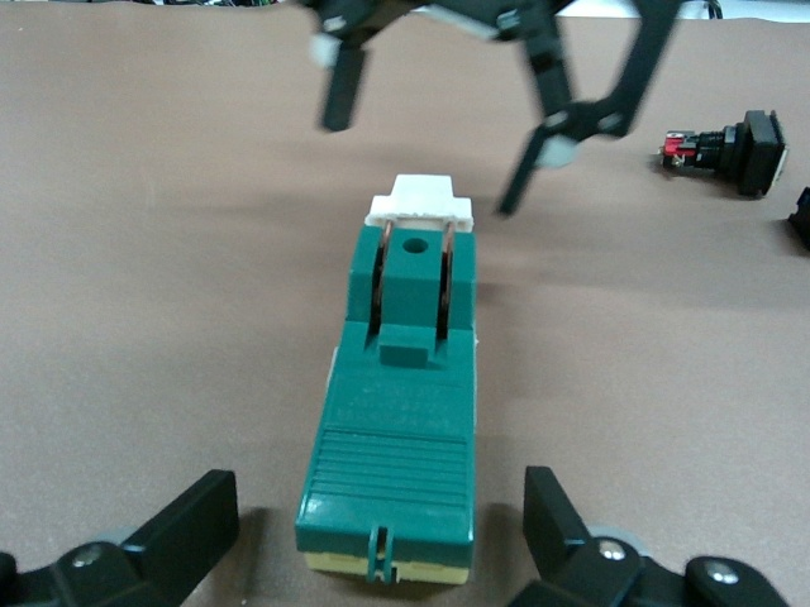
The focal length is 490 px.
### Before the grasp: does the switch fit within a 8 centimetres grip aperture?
yes

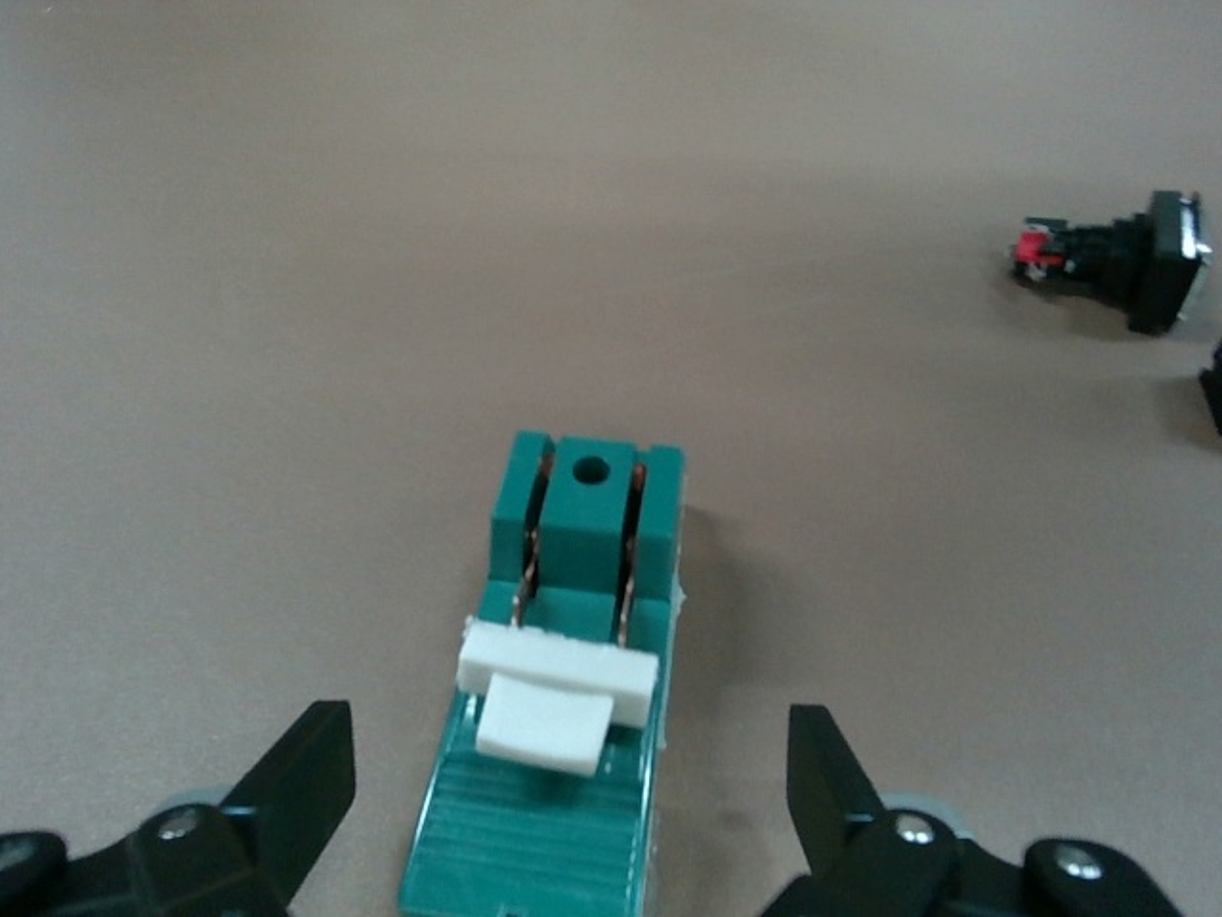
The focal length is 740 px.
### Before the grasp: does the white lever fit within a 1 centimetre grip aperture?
no

